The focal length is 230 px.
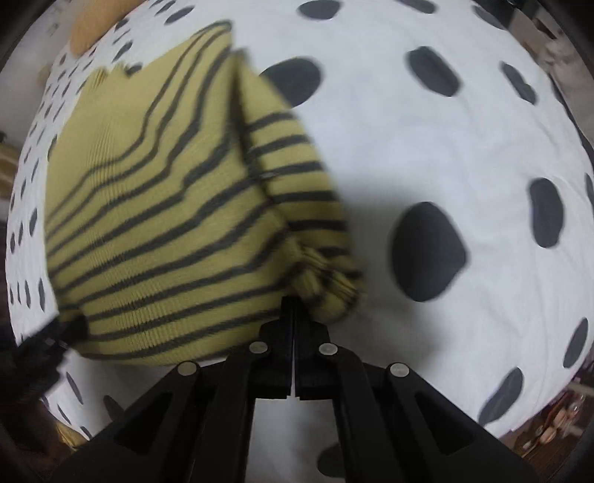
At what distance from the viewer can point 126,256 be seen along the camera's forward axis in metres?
0.137

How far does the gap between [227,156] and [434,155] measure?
15.6 cm

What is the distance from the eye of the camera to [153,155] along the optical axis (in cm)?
14.5

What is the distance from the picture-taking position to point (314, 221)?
144 mm

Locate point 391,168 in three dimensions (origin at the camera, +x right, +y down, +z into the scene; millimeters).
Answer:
(70, -56, 151)

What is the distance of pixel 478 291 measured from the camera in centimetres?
13.0

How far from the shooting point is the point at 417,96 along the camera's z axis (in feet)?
0.485

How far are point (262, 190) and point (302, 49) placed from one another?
0.531 feet

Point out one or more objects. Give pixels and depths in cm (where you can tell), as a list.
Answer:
- orange cushion (93, 26)
- dotted sheet (445, 148): 14.5 cm

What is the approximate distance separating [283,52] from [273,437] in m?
0.350

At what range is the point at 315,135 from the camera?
0.157 meters

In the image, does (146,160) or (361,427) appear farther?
(146,160)

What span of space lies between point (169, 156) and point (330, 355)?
167 millimetres

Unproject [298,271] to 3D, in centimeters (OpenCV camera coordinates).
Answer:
(0.1, 1.5, 13.4)

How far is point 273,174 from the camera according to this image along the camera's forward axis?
0.468 ft

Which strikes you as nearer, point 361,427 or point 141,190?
point 361,427

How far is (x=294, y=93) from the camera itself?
0.159m
